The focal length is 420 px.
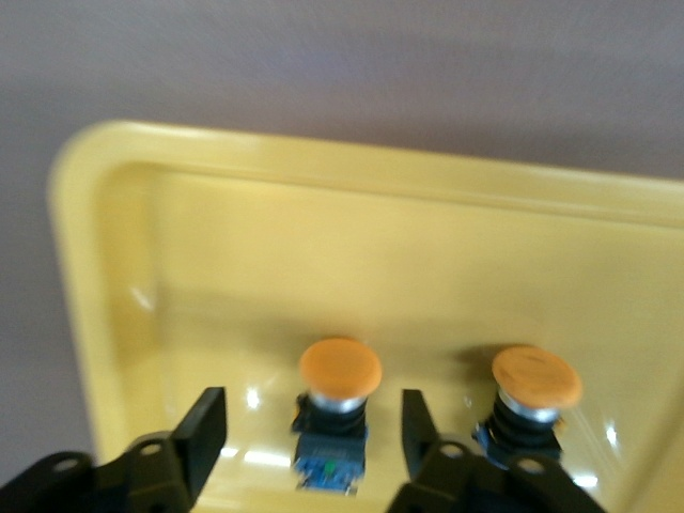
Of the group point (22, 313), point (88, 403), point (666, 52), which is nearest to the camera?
point (666, 52)

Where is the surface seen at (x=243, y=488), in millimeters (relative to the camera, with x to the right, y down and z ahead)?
(-65, 148, 263)

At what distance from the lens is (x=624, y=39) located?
159 mm

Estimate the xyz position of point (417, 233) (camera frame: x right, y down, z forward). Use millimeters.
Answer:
(34, -11, 193)

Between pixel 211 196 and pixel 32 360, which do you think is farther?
pixel 32 360

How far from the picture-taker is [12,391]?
0.240 meters

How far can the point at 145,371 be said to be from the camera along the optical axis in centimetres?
21.4

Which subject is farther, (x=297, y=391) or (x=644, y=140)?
(x=297, y=391)

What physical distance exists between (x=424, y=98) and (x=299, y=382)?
15.7 cm

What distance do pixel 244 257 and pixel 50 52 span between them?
0.115 metres

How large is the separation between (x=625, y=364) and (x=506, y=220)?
0.108 meters

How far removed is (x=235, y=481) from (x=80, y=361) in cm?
11.9

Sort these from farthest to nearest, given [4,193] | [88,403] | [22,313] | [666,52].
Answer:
[88,403]
[22,313]
[4,193]
[666,52]

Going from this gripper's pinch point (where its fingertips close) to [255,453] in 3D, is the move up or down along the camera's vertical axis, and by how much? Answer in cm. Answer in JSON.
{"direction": "down", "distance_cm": 5.9}

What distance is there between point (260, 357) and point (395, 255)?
0.303ft

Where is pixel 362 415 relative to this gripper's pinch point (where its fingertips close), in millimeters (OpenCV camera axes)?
(20, 18, 40)

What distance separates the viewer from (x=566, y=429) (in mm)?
234

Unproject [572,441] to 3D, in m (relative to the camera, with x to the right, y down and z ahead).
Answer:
(0.132, 0.106, 0.237)

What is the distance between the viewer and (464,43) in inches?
6.36

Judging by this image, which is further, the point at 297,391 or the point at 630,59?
the point at 297,391

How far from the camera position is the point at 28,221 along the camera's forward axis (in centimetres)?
19.8

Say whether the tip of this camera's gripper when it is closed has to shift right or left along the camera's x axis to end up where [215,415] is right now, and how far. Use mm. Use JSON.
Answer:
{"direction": "left", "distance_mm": 34}

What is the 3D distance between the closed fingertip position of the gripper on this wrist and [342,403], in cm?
3.0

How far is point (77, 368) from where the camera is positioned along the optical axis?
0.232 m

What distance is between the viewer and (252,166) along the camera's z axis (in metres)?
0.159

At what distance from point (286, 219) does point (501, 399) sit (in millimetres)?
135

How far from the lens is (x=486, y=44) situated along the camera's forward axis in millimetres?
161
